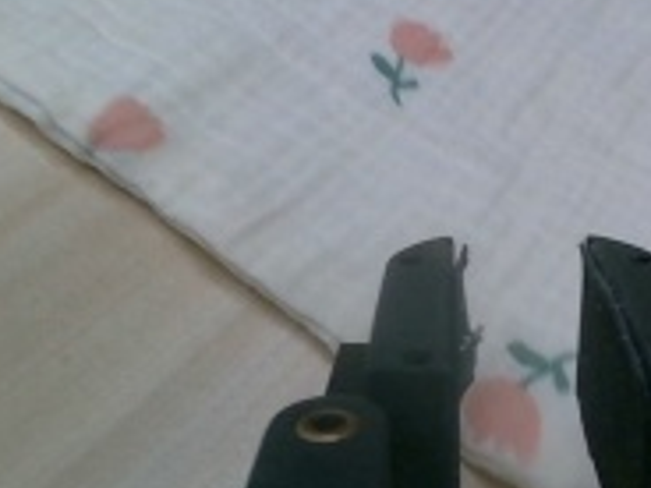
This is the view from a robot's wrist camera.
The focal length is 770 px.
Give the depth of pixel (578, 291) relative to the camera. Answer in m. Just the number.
0.159
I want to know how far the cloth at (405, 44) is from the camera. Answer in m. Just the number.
0.201
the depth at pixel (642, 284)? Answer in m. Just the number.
0.087
